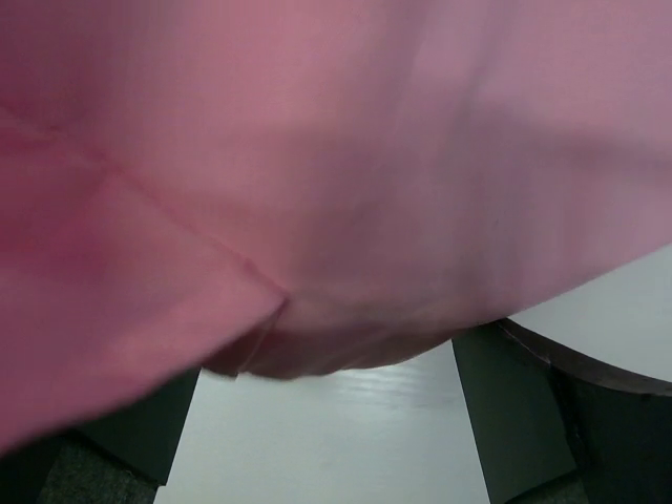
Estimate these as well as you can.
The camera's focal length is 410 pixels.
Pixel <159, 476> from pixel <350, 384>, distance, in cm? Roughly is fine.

About 14 centimeters apart.

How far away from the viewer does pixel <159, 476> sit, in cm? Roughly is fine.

Maybe 11 centimeters.

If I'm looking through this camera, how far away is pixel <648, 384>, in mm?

That's 71 millimeters.

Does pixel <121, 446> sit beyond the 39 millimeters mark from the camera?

Yes.

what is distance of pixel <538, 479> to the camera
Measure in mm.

Pixel <538, 479> sits about 82 millimeters away.

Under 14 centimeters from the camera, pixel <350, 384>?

No.

